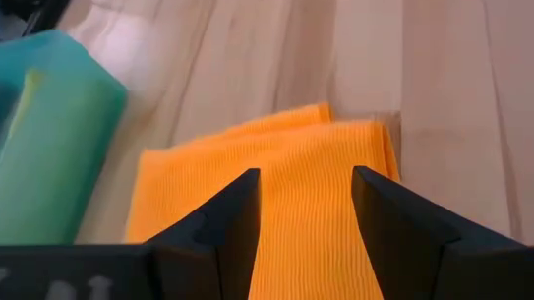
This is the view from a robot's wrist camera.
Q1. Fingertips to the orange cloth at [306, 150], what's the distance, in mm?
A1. The orange cloth is located 68 mm from the end effector's fingertips.

